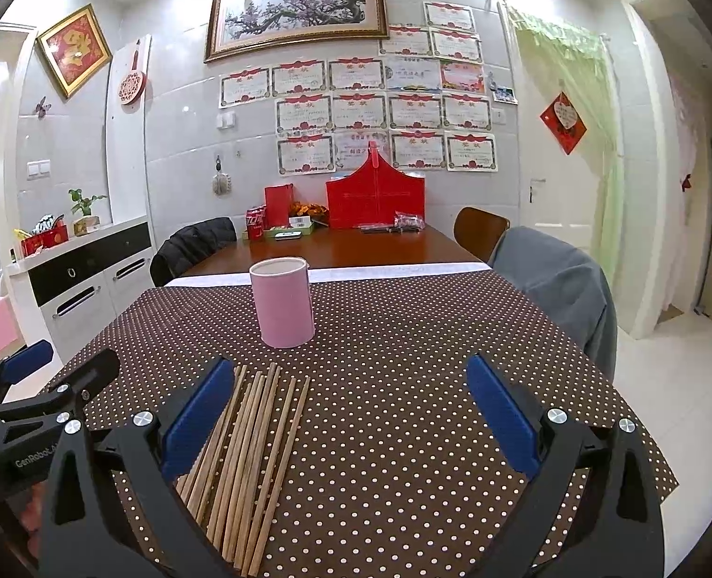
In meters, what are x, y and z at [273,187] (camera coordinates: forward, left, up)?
(1.183, 0.363, 0.445)

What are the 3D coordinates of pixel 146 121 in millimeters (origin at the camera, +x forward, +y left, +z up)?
(1125, 1209, 946)

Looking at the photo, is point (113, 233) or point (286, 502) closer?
point (286, 502)

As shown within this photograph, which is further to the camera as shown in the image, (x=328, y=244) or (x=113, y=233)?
(x=113, y=233)

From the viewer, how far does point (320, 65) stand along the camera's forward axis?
1087 mm

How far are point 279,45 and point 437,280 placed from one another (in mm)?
1385

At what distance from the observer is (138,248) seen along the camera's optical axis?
1.262 m

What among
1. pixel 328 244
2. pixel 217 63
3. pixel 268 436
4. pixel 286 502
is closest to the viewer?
pixel 286 502

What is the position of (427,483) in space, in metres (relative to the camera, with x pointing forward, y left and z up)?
(0.189, -0.057, -0.157)

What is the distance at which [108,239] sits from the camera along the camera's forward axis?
1014mm

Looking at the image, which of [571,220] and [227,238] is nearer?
[227,238]

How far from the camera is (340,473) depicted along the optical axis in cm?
20.7

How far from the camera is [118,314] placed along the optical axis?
1076mm

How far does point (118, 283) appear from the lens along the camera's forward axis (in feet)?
3.565

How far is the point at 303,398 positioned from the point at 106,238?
139.0 cm

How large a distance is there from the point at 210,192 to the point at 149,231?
0.480 metres

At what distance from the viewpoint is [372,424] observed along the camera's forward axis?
0.260 m

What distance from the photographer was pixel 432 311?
46.7 cm

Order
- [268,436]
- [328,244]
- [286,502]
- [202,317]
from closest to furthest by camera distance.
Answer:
[286,502]
[268,436]
[202,317]
[328,244]

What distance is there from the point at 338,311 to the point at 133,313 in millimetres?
453

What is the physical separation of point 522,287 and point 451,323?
33.2cm

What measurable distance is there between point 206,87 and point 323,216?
98.0 centimetres

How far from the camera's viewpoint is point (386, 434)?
0.246m
